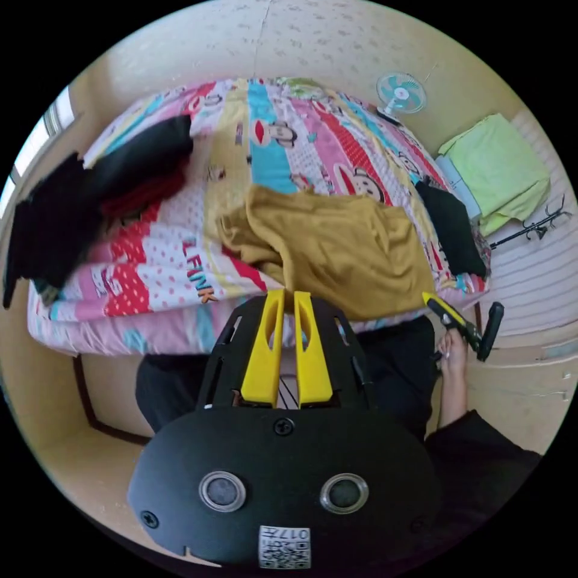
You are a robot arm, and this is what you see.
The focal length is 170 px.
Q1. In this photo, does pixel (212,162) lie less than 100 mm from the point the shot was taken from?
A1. nope

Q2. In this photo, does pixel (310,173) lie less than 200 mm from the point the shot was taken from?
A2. nope

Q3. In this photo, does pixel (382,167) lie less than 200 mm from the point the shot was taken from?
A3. nope

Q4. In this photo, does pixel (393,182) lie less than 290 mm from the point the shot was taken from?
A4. nope

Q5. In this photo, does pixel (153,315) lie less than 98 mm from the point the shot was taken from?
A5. nope

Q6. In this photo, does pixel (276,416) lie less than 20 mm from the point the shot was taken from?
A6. nope

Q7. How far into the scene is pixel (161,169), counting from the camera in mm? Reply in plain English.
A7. Maybe 235 mm.

